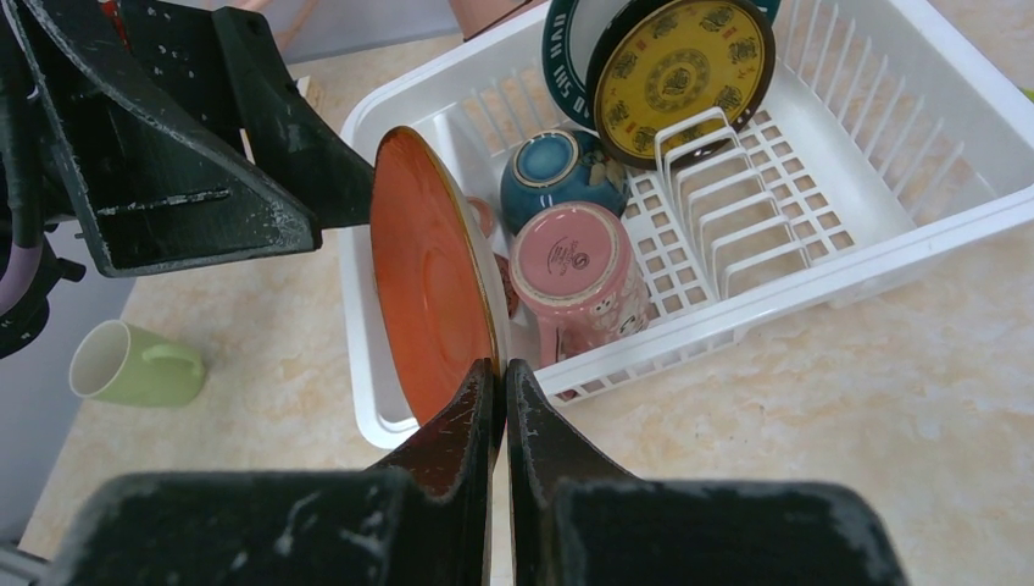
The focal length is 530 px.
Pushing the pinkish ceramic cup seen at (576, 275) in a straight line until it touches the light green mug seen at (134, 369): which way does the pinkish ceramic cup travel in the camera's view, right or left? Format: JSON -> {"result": "left"}
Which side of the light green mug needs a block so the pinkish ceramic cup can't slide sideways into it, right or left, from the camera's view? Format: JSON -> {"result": "right"}
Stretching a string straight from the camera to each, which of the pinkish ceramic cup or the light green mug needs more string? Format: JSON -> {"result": "the light green mug"}
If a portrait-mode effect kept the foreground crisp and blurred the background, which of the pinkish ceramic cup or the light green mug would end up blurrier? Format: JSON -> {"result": "the light green mug"}
